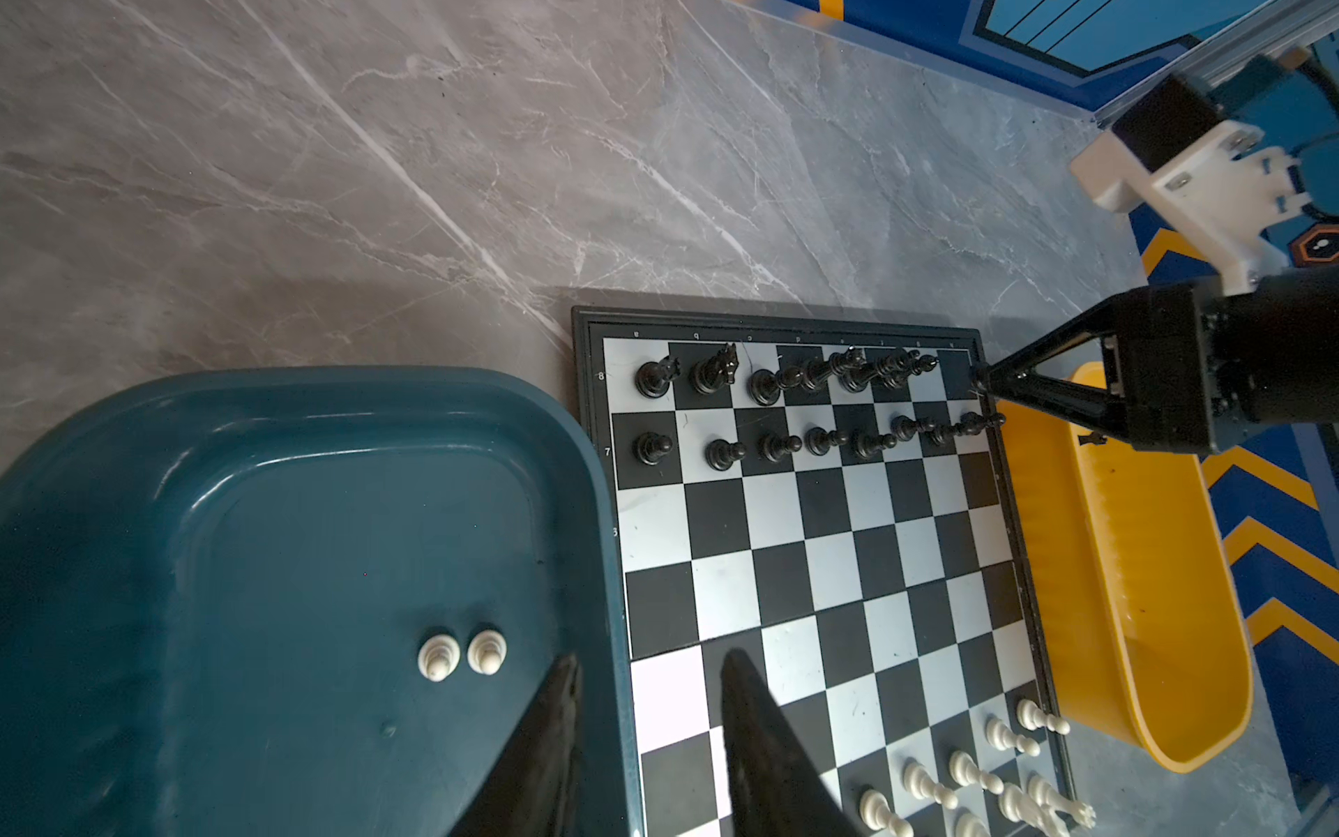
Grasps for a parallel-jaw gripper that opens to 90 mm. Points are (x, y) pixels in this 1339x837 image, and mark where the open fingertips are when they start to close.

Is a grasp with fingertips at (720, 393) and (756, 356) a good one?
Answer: No

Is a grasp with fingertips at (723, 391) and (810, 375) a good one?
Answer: No

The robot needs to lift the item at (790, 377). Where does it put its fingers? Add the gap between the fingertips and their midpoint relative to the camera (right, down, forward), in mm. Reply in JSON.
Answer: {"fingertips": [[740, 359], [789, 416]], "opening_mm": 42, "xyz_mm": [62, -12, 261]}

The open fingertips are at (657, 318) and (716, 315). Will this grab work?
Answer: No

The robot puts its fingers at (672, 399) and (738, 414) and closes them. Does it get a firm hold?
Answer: No

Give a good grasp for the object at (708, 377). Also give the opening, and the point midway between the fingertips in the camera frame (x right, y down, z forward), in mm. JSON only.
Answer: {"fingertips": [[678, 349], [739, 395]], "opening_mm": 42, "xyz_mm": [30, -19, 249]}

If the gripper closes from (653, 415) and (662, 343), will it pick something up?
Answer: Yes

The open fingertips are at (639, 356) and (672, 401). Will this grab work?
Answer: Yes

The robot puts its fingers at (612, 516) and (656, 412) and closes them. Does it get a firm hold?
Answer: No

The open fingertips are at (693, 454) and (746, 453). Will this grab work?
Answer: Yes

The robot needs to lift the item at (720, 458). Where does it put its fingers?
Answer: [[672, 432], [765, 477]]

